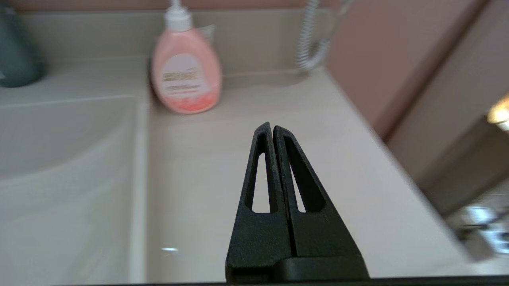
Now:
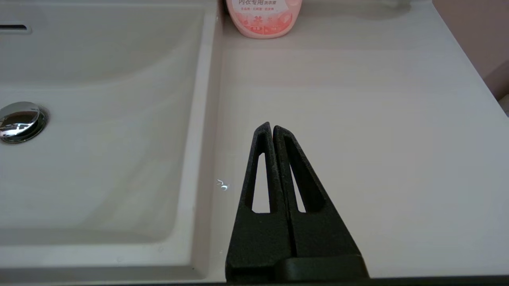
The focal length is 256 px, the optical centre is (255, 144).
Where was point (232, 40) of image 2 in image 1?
[165, 119]
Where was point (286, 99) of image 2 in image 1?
[219, 166]
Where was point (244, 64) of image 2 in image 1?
[178, 139]
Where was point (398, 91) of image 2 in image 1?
[309, 145]
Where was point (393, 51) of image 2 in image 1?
[301, 112]
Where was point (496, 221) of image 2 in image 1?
[392, 240]
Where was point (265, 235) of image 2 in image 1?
on the gripper
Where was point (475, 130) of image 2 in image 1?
[368, 168]
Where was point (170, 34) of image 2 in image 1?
[106, 121]
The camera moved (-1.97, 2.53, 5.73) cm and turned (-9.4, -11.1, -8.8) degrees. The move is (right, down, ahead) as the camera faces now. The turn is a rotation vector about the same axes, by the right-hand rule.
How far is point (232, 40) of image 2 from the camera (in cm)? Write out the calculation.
In image 1: (165, 119)
Lens distortion: small
Corrected for the turn = (165, 119) rotated by (9.4, 11.1, 8.8) degrees = (224, 68)
Parallax in y = 68 - 40 = 28 px
Pixels from centre = 68 - 144 = -76 px
Depth = (focal length × move down - pixels from centre × move ahead) / parallax = (256 × 2.53 - (-76) × 5.73) / 28 = (647.68 - (-435.48)) / 28 = 1083.16 / 28 = 38.7 cm
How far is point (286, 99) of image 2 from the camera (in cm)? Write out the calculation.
In image 1: (219, 166)
Lens distortion: small
Corrected for the turn = (219, 166) rotated by (9.4, 11.1, 8.8) degrees = (269, 122)
Parallax in y = 122 - 99 = 23 px
Pixels from centre = 122 - 144 = -22 px
Depth = (focal length × move down - pixels from centre × move ahead) / parallax = (256 × 2.53 - (-22) × 5.73) / 23 = (647.68 - (-126.06)) / 23 = 773.74 / 23 = 33.6 cm
